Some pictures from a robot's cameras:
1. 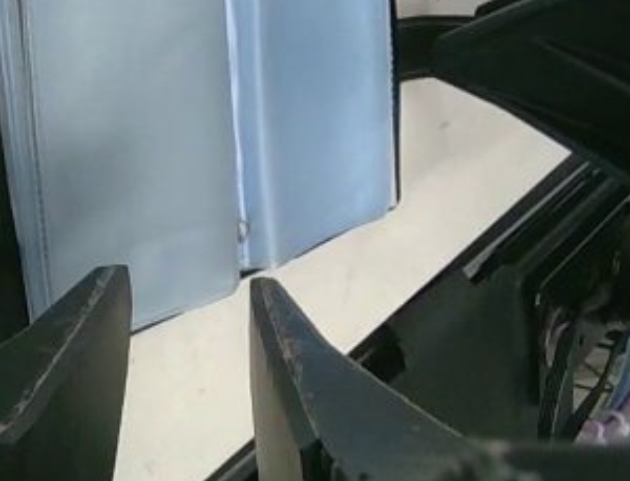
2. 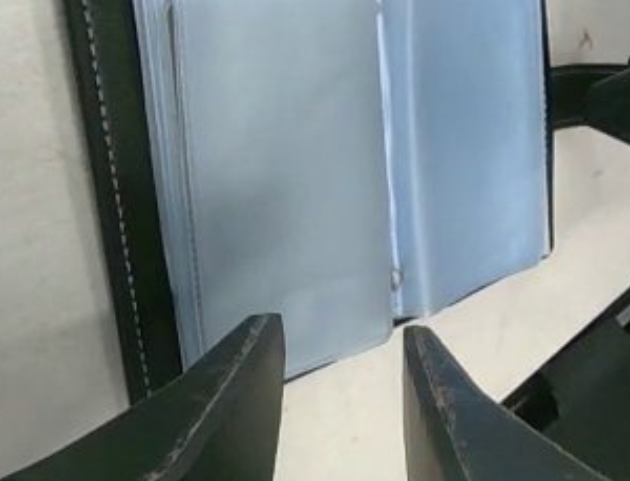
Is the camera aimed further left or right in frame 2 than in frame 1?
left
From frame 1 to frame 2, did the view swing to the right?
no
